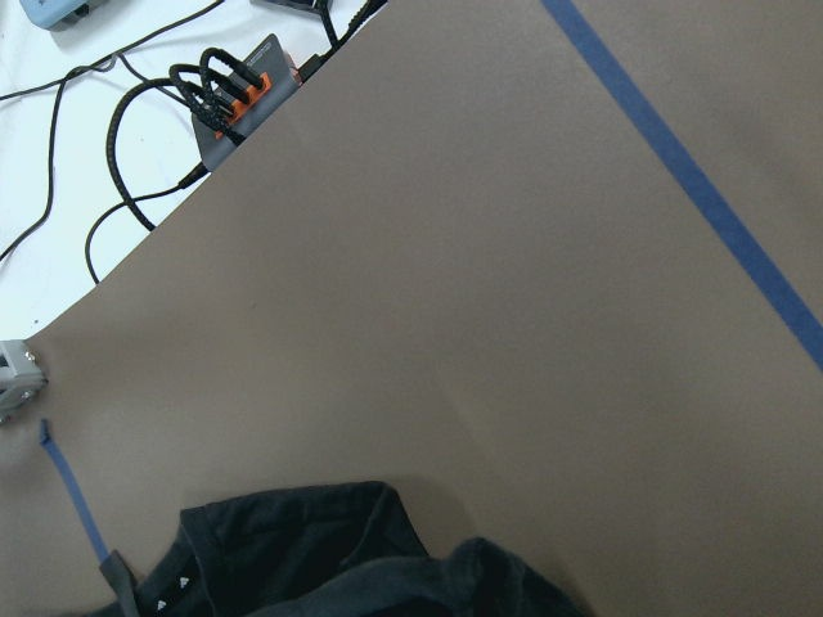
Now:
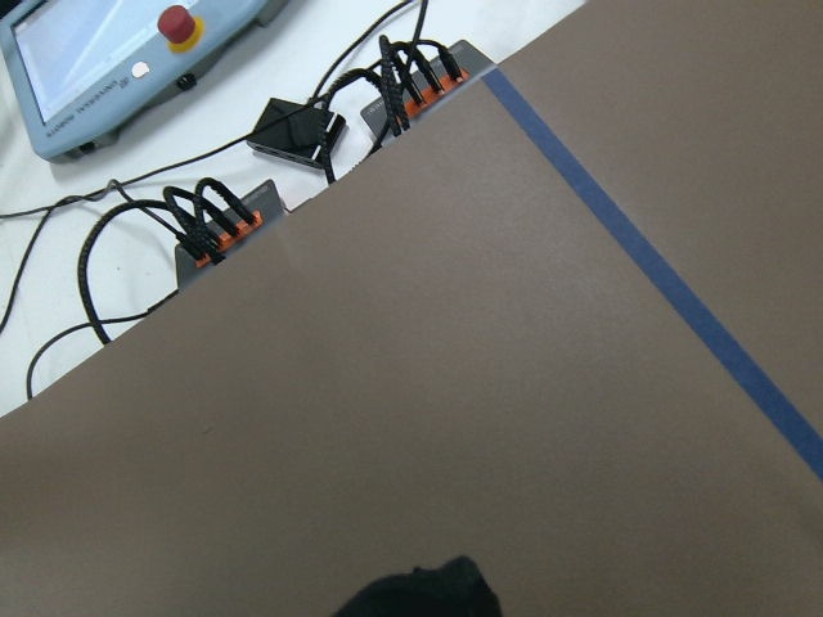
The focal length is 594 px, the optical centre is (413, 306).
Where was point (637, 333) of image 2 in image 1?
[634, 198]
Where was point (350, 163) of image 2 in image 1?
[351, 9]
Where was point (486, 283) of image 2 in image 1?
[492, 154]
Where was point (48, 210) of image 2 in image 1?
[60, 83]
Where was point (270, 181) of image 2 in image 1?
[272, 36]
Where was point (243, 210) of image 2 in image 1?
[250, 75]
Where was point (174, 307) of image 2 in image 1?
[207, 190]
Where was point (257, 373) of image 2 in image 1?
[290, 251]
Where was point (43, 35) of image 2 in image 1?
out of view
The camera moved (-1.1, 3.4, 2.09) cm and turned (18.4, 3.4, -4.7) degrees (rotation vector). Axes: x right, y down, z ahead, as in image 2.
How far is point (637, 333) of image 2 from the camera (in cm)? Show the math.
Match in image 1: (634, 198)
Lens distortion: small
Corrected for the turn = (634, 198) rotated by (-18.4, -3.4, 4.7) degrees = (594, 407)
Shift in y = 407 - 333 = 74 px
Pixels from centre = 407 - 306 = 101 px
Depth = (focal length * move down - pixels from centre * move ahead) / shift = (594 * 3.4 - 101 * 2.09) / 74 = (2019.6 - 211.09) / 74 = 1808.51 / 74 = 24.4 cm
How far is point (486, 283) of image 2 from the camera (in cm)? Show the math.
Match in image 1: (492, 154)
Lens distortion: small
Corrected for the turn = (492, 154) rotated by (-18.4, -3.4, 4.7) degrees = (458, 353)
Shift in y = 353 - 283 = 70 px
Pixels from centre = 353 - 306 = 47 px
Depth = (focal length * move down - pixels from centre * move ahead) / shift = (594 * 3.4 - 47 * 2.09) / 70 = (2019.6 - 98.23) / 70 = 1921.37 / 70 = 27.4 cm
